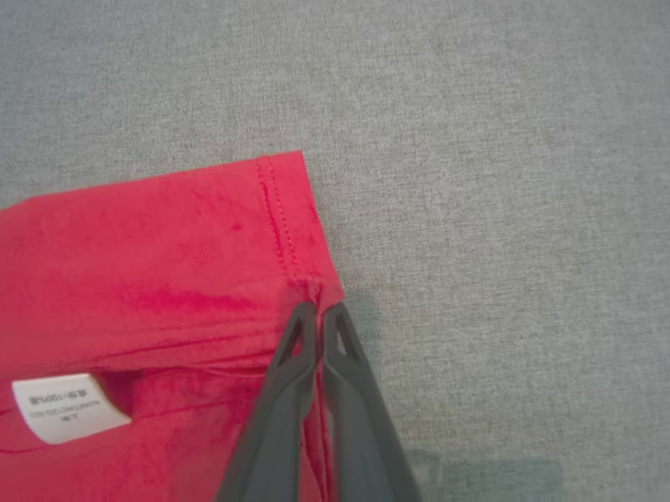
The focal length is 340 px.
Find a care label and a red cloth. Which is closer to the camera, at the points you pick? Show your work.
Care label: at (68, 410), depth ≈ 10.1 cm
Red cloth: at (176, 234), depth ≈ 12.5 cm
Comparison: 10.1 < 12.5
Closer to the camera: care label
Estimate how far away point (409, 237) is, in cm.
13.0
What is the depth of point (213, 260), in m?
0.12
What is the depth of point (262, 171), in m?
0.13
